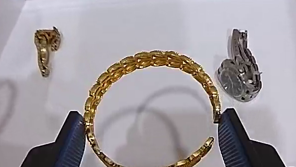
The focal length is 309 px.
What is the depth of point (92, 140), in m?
0.121
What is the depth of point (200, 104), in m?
0.214
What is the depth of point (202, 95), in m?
0.218
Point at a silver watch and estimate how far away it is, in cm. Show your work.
Pixel: (237, 70)
Endpoints: (216, 74), (256, 60)
Size in the image = sqrt((256 - 216)**2 + (74 - 60)**2) = 42 px
Actual size ~ 3.0 cm
Depth = focal length * actual size / size in the image = 309 * 3.0 / 42 = 22.1 cm
